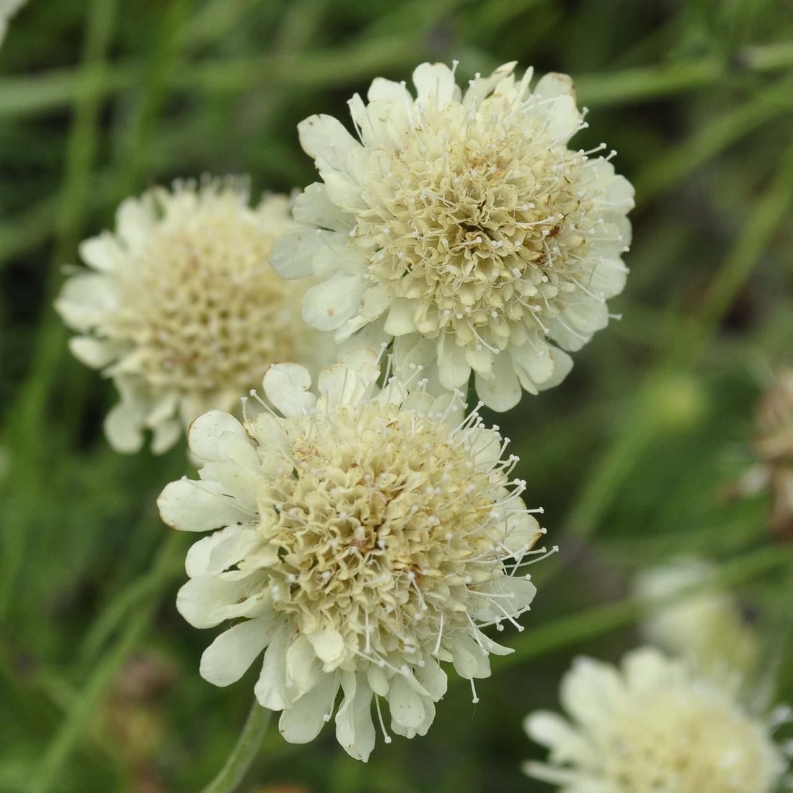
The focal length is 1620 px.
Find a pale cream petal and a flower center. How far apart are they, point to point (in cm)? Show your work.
Pale cream petal: at (198, 506), depth ≈ 15.3 cm
Flower center: at (382, 529), depth ≈ 15.1 cm
Gap in the image plane ≈ 1.8 cm
Depth gap = 15.3 - 15.1 = 0.2 cm
Total distance = √(gap in the image plane² + depth gap²) = √(1.8² + 0.2²) = 1.8 cm
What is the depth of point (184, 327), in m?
0.19
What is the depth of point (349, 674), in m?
0.15
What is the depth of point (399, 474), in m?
0.15
